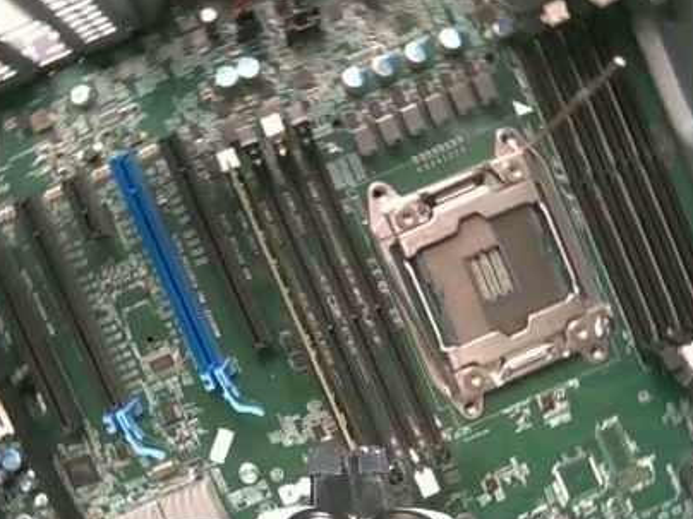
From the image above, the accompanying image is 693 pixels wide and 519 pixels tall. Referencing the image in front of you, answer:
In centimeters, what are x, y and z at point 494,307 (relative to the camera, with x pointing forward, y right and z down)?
(27.4, 5.9, 1.9)

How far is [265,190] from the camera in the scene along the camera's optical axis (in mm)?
265

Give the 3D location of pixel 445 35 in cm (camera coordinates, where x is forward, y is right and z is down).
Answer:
(26.2, 3.8, -8.7)

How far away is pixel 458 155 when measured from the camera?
273 mm

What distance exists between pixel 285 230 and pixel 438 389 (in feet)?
0.293

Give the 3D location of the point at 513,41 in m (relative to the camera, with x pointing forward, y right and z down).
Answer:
(0.269, 0.066, -0.086)

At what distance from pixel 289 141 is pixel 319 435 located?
11.9 centimetres

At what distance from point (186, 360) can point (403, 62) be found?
0.148 m

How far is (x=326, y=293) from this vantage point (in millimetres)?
270

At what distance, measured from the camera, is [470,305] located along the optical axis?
0.274 m

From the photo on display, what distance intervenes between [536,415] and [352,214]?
111 millimetres

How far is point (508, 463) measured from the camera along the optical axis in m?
0.281

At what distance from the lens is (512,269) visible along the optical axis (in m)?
0.274

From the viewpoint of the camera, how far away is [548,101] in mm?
272

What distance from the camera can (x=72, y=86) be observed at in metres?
0.260

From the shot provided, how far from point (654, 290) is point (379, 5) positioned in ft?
0.520

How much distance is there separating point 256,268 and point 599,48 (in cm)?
16.2

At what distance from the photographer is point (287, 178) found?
265 mm
